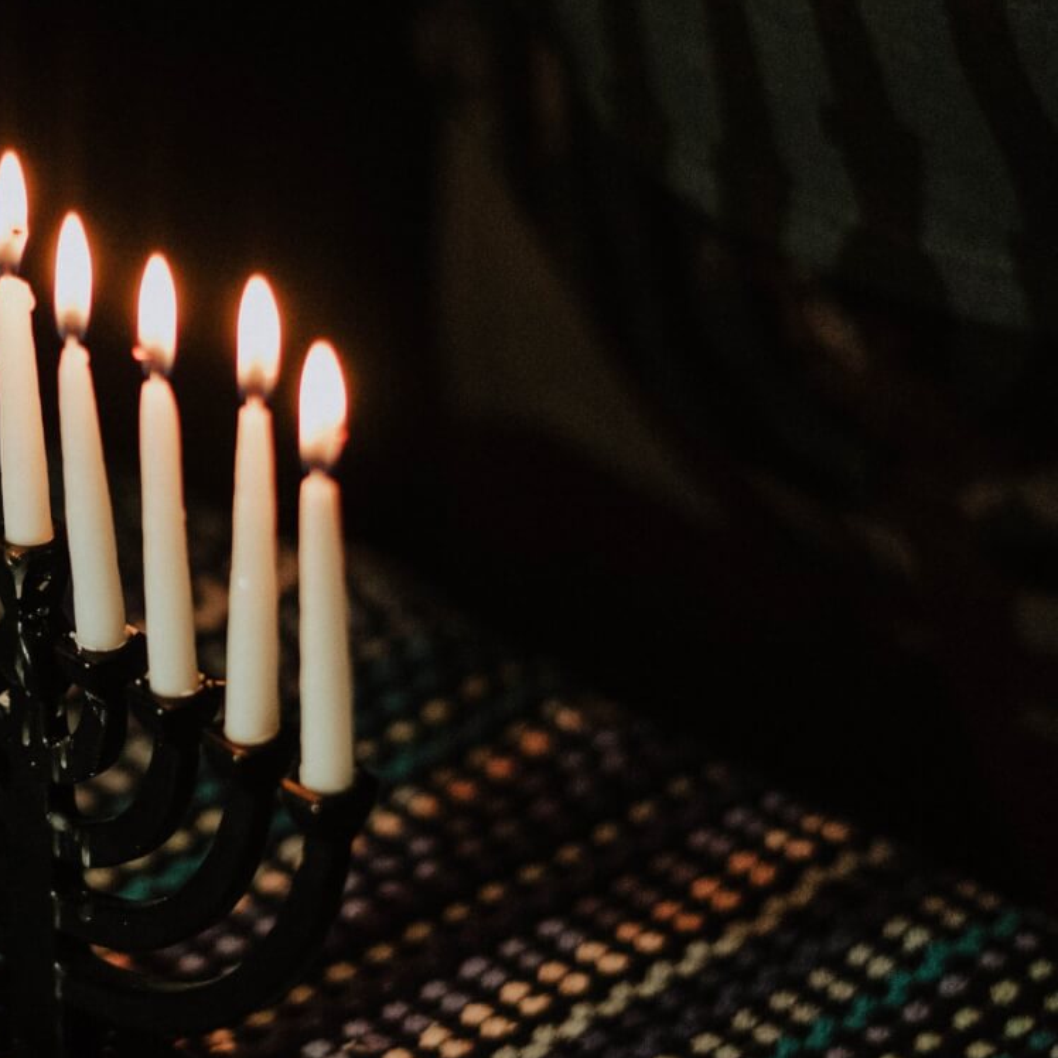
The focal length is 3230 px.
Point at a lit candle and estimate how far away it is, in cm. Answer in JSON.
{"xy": [252, 528], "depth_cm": 80.8}
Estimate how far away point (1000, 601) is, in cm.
124.2
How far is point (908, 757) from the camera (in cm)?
123.2
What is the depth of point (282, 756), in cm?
84.1
